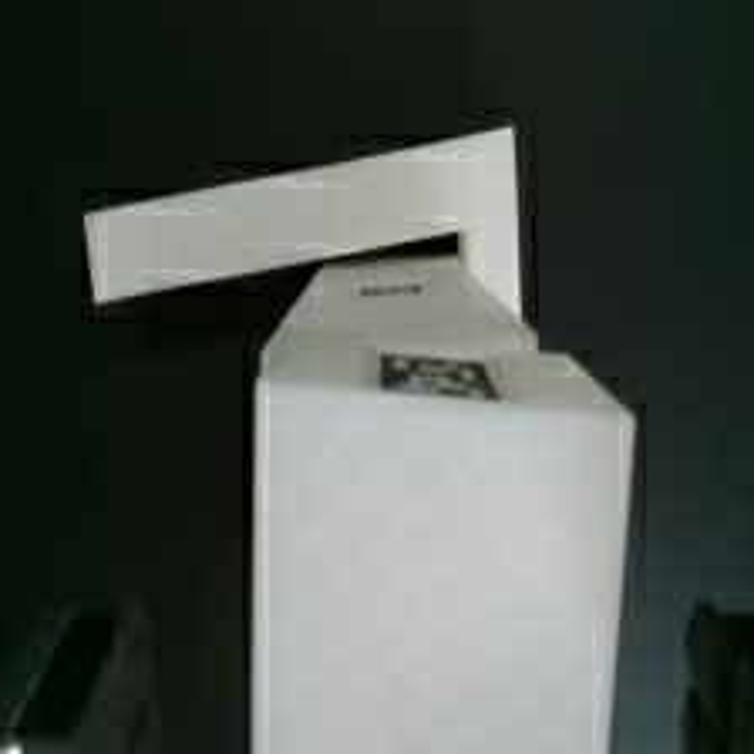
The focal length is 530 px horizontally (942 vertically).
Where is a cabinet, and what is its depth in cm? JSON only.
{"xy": [446, 540], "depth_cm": 8.5}
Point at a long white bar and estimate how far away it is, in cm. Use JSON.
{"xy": [304, 220], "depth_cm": 21.2}
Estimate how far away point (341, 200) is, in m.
0.211
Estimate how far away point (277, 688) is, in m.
0.087
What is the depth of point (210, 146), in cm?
23.7
